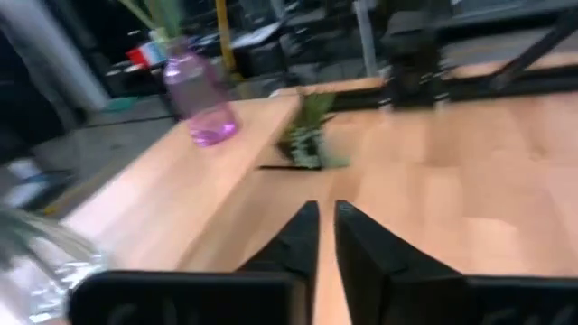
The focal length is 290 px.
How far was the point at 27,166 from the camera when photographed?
2.898 meters

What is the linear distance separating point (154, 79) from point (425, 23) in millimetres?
2749

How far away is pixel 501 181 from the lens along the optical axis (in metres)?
0.394

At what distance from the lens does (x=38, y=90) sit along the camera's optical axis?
337.8 centimetres

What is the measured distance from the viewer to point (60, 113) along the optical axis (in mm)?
3580

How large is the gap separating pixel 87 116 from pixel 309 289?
193.36 inches

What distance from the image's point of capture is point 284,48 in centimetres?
218.2

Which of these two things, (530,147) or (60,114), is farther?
(60,114)

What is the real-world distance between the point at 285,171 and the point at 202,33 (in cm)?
234.6

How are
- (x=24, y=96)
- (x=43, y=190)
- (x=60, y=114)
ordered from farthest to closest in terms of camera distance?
(x=60, y=114), (x=24, y=96), (x=43, y=190)

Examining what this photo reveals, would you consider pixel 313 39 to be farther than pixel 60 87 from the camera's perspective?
No

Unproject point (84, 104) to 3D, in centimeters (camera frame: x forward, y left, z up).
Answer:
(395.8, 283.6, 83.6)

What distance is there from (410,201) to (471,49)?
61.6 centimetres

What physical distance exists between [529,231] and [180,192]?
1.293 feet

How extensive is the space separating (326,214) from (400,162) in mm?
159

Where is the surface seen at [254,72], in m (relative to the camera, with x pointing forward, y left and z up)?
(3.632, 0.466, 1.153)

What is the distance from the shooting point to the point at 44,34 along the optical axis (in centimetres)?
358.3

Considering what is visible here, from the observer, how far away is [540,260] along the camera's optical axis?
0.987 ft

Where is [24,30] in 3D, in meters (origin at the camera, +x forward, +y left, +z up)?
(3.471, 3.194, 1.618)

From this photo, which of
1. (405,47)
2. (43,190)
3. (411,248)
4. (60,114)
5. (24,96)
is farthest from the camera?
(60,114)

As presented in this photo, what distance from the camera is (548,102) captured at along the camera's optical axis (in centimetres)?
50.1

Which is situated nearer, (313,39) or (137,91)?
(313,39)

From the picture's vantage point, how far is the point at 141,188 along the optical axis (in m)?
0.347
